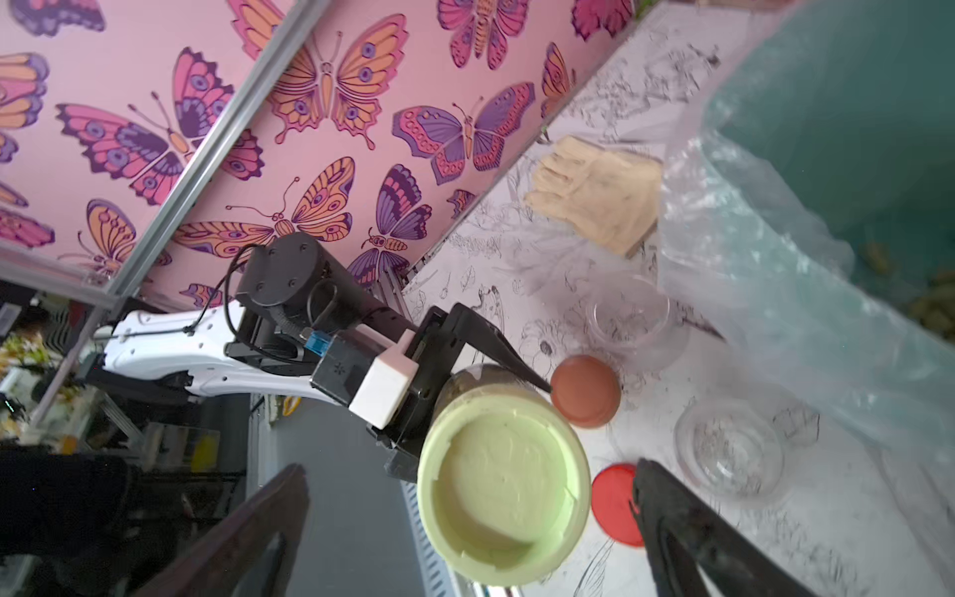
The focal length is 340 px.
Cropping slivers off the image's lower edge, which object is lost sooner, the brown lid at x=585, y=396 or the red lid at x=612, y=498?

the red lid

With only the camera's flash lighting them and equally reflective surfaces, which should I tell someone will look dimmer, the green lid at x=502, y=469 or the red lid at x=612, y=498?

the red lid

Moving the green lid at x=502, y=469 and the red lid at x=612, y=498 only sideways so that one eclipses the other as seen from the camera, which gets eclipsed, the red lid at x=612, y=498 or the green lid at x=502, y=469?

the red lid

